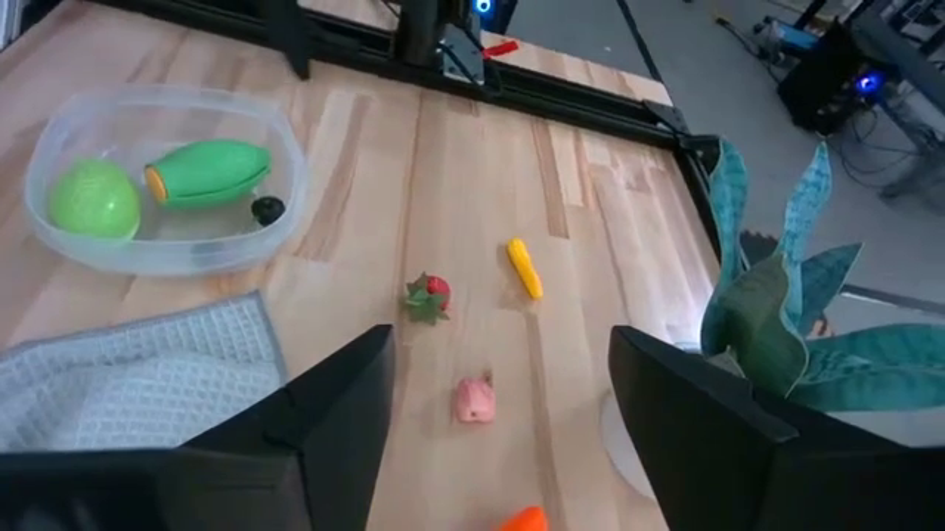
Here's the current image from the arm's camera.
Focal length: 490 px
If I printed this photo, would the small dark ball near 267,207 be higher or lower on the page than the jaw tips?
higher
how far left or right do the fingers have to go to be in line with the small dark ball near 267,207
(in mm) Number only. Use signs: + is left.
167
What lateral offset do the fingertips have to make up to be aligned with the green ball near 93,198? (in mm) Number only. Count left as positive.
251
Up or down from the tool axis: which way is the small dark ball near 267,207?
down
